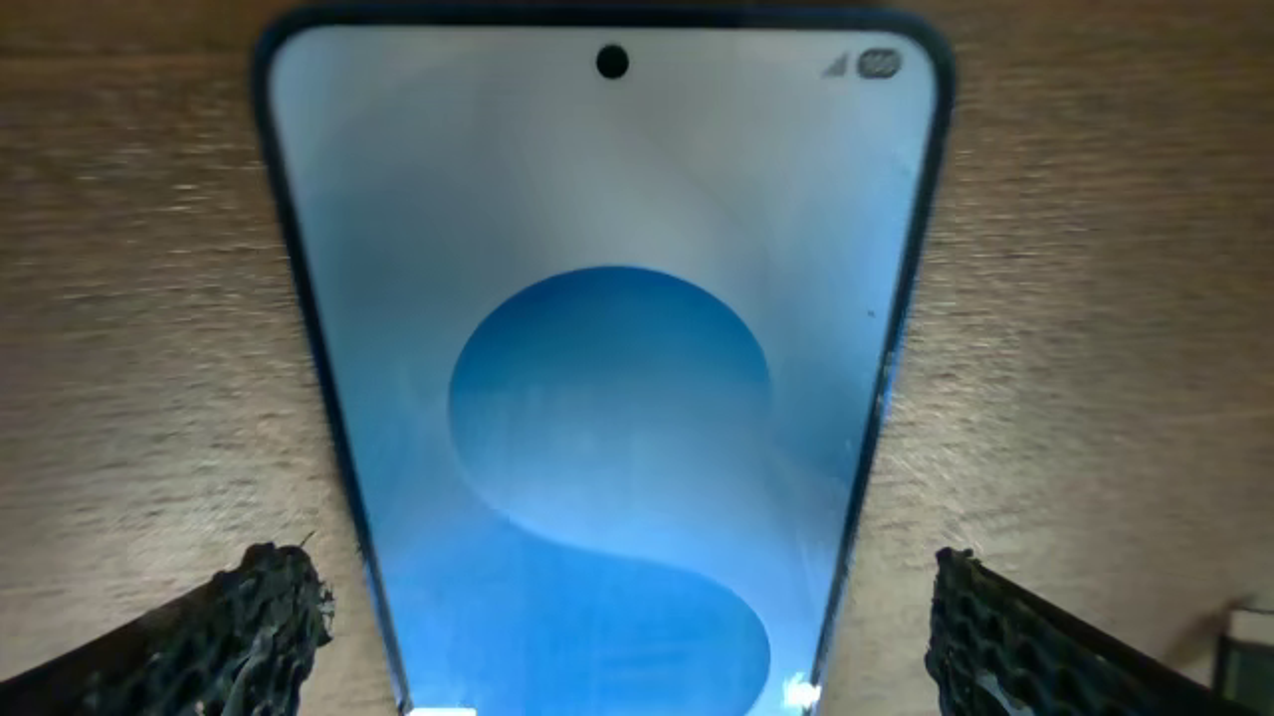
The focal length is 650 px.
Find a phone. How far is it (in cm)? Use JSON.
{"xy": [604, 195], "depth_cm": 7.8}
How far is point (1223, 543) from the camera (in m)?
0.124
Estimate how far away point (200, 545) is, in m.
0.104
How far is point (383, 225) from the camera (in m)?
0.079
